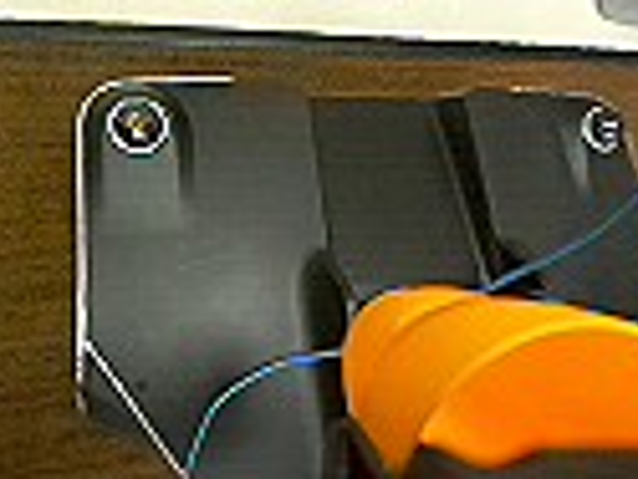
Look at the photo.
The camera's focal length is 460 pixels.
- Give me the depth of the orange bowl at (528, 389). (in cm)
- Relative to the camera, the orange bowl at (528, 389) sits at a depth of 17.7 cm.
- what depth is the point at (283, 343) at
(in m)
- Along the camera's viewing axis, the point at (283, 343) is 0.415 m out.
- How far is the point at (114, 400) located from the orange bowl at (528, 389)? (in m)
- In the real scene, the point at (114, 400) and the orange bowl at (528, 389) are separated by 0.325 m, point to point.
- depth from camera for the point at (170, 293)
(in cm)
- Looking through the camera, the point at (170, 293) is about 40.1 cm away.
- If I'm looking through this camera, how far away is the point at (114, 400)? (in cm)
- In this image, the depth of the point at (114, 400) is roughly 37.3 cm.
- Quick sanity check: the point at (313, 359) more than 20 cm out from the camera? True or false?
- true
